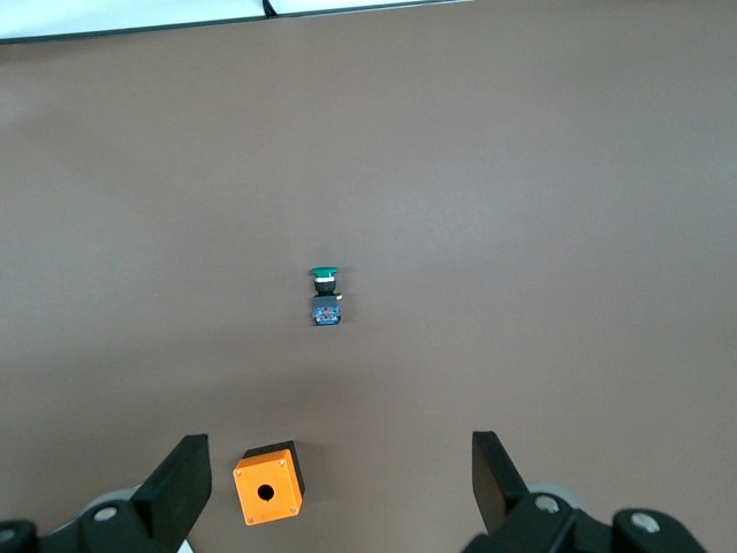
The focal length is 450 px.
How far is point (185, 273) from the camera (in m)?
0.636
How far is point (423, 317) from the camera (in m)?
0.638
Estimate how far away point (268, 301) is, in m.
0.638
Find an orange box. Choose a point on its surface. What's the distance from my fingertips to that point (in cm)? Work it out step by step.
Where the fingertips would meet: at (341, 440), depth ~ 16.4 cm
Orange box: at (267, 475), depth ~ 58.4 cm
Ahead = object depth - fingertip depth = 58.4 - 16.4 = 42.0 cm
Right of the fingertips ~ -12.5 cm
Down from the fingertips ~ 20.0 cm
Straight-line distance = sqrt(ahead**2 + right**2 + down**2) = sqrt(42.0**2 + (-12.5)**2 + 20.0**2) = 48.2 cm
